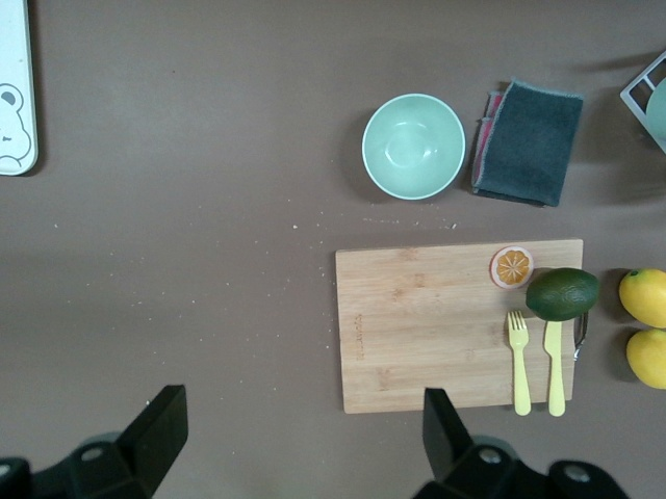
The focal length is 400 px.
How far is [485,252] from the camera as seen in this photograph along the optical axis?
528mm

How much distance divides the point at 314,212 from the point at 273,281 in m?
0.110

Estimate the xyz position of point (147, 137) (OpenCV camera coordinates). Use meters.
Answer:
(-0.242, -0.146, 0.515)

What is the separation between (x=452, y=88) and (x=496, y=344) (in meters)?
0.345

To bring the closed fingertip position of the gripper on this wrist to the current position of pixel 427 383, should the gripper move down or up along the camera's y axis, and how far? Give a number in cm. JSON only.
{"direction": "down", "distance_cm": 12.6}

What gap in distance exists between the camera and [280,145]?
1.695 feet

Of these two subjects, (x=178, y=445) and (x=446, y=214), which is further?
(x=446, y=214)

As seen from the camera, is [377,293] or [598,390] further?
[598,390]

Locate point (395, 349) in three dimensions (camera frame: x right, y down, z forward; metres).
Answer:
(0.083, 0.136, 0.554)

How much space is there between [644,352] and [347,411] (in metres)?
0.405

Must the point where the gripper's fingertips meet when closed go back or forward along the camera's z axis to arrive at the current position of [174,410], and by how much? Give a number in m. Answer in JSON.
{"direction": "back", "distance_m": 0.025}

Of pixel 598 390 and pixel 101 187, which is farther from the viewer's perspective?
pixel 598 390

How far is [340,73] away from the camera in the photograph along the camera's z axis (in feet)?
1.641

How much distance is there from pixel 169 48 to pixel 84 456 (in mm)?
517

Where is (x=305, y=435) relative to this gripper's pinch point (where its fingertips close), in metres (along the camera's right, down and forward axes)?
(-0.034, 0.213, 0.430)

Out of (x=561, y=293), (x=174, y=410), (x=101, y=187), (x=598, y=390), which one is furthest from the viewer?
(x=598, y=390)

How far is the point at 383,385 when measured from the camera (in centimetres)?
56.5

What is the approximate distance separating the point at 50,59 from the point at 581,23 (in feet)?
2.159

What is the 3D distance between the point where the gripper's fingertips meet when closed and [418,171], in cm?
39.3

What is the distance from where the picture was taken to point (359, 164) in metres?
0.521

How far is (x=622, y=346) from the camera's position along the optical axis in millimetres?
564

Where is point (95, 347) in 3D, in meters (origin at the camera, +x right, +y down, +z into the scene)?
(-0.343, 0.138, 0.570)

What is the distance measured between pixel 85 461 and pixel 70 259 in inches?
21.14

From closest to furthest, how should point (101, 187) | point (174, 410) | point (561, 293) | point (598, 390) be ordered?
point (174, 410) → point (561, 293) → point (101, 187) → point (598, 390)

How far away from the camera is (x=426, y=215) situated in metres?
0.532

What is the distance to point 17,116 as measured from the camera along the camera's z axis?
50.5 centimetres

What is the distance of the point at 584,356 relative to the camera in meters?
0.567
